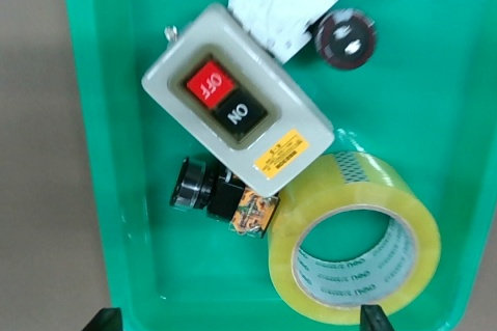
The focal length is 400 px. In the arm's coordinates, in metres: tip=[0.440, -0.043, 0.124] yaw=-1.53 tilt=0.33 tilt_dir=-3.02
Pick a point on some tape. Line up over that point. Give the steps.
Tape: pixel (326, 292)
Going straight down, the gripper lands at: (247, 196)
Offset right in the picture ≈ 0.053 m
Offset up in the picture ≈ -0.077 m
Picture right, in the arm's axes = (cos(yaw), sin(yaw)) = (cos(-1.53), sin(-1.53)) = (0.041, -0.999)
Picture up, in the arm's axes = (-sin(yaw), cos(yaw)) = (0.999, 0.041)
Move = offset right · picture right + offset up · picture up = 0.053 · (0.041, -0.999) + (-0.077) · (0.999, 0.041) = (-0.075, -0.056) m
Target = tip + move = (0.440, -0.043) + (-0.075, -0.056) = (0.365, -0.099) m
Length of the move = √((-0.075)² + (-0.056)²) = 0.094 m
Lined up before moving (within 0.02 m)? 0.094 ≥ 0.02, so no
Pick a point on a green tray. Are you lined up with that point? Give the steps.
Green tray: pixel (460, 9)
Going straight down, the gripper lands at: (247, 196)
Offset right in the picture ≈ 0.133 m
Offset up in the picture ≈ 0.107 m
Picture right, in the arm's axes = (cos(yaw), sin(yaw)) = (cos(-1.53), sin(-1.53)) = (0.041, -0.999)
Picture up, in the arm's axes = (-sin(yaw), cos(yaw)) = (0.999, 0.041)
Move = offset right · picture right + offset up · picture up = 0.133 · (0.041, -0.999) + 0.107 · (0.999, 0.041) = (0.112, -0.128) m
Target = tip + move = (0.440, -0.043) + (0.112, -0.128) = (0.552, -0.171) m
Length of the move = √(0.112² + (-0.128)²) = 0.170 m
Lined up (within 0.02 m)? 0.170 ≥ 0.02, so no
